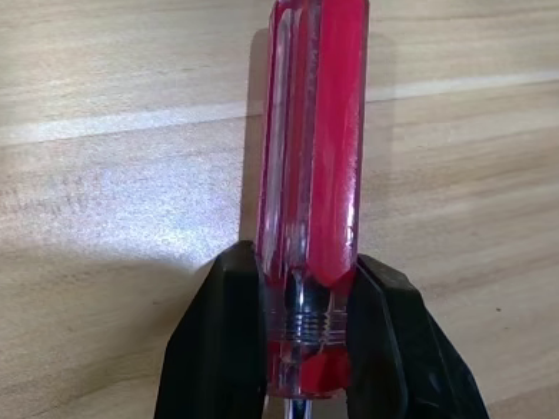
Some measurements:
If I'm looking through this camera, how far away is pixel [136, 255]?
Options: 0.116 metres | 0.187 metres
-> 0.116 metres
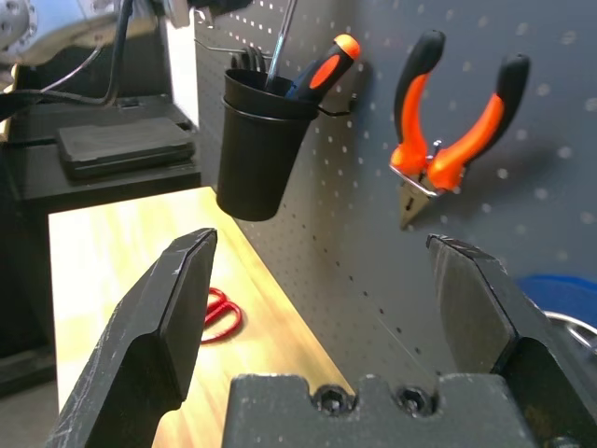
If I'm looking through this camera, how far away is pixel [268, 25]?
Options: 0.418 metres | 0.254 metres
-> 0.418 metres
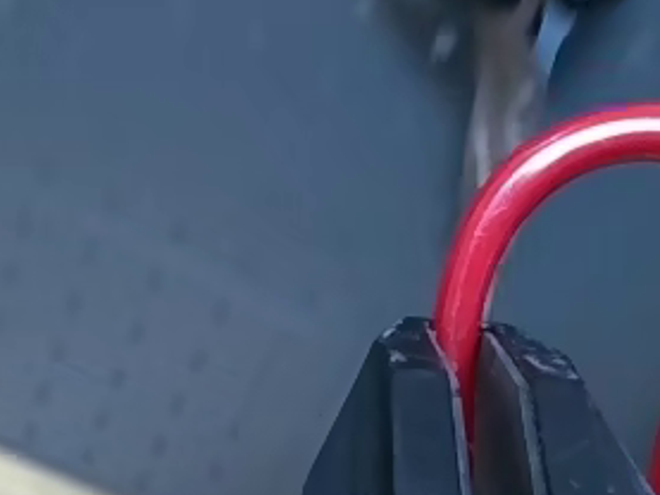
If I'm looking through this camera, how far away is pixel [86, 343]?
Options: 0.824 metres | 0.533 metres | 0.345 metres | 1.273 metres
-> 0.345 metres
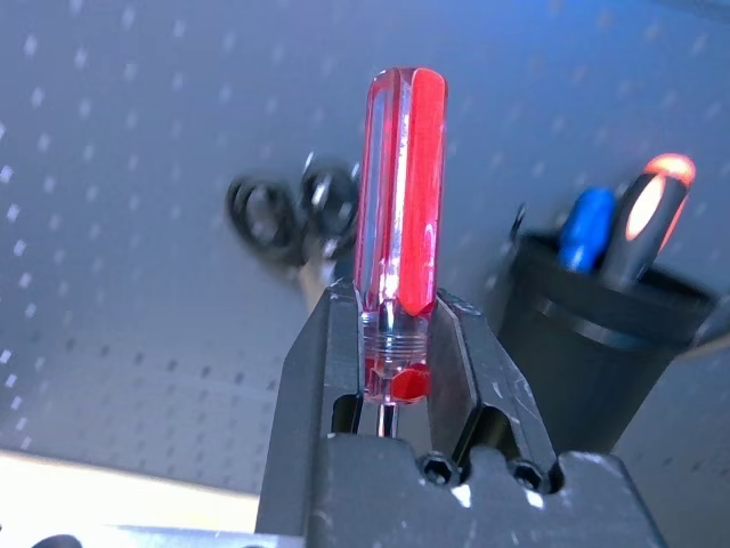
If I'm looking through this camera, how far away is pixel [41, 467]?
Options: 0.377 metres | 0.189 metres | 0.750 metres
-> 0.377 metres
